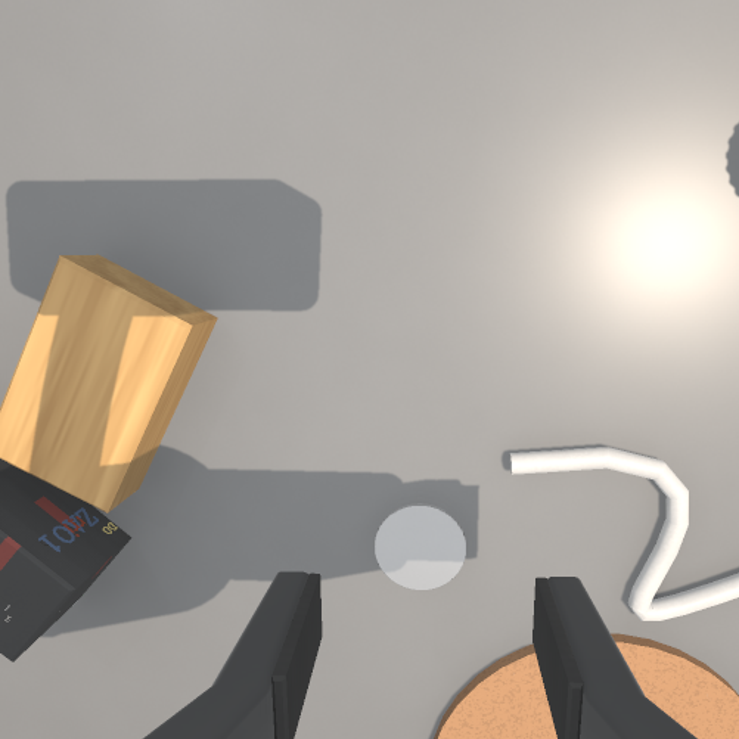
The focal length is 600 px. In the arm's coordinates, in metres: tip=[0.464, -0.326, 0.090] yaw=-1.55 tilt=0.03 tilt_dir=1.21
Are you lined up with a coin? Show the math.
Coin: at (421, 546)
Where the gripper would land: (433, 491)
Offset right in the image ~ -0.003 m
Offset up in the image ~ -0.015 m
Image right, in the arm's axes = (cos(yaw), sin(yaw)) = (cos(-1.55), sin(-1.55)) = (0.021, -1.000)
Image up, in the arm's axes = (-sin(yaw), cos(yaw)) = (1.000, 0.021)
Move = offset right * image right + offset up * image up = -0.003 * (0.021, -1.000) + (-0.015) * (1.000, 0.021) = (-0.015, 0.003) m
Goal = tip + move = (0.464, -0.326) + (-0.015, 0.003) = (0.449, -0.323) m
Length of the move = sqrt((-0.015)**2 + 0.003**2) = 0.015 m
Lined up (within 0.02 m)? 0.015 < 0.02, so yes
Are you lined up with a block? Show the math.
Block: at (99, 379)
Where the gripper would land: (433, 491)
Offset right in the image ~ -0.081 m
Offset up in the image ~ 0.035 m
Image right, in the arm's axes = (cos(yaw), sin(yaw)) = (cos(-1.55), sin(-1.55)) = (0.021, -1.000)
Image up, in the arm's axes = (-sin(yaw), cos(yaw)) = (1.000, 0.021)
Move = offset right * image right + offset up * image up = -0.081 * (0.021, -1.000) + 0.035 * (1.000, 0.021) = (0.033, 0.082) m
Goal = tip + move = (0.464, -0.326) + (0.033, 0.082) = (0.497, -0.244) m
Length of the move = sqrt(0.033**2 + 0.082**2) = 0.088 m
Lined up (within 0.02 m)? 0.088 >= 0.02, so no
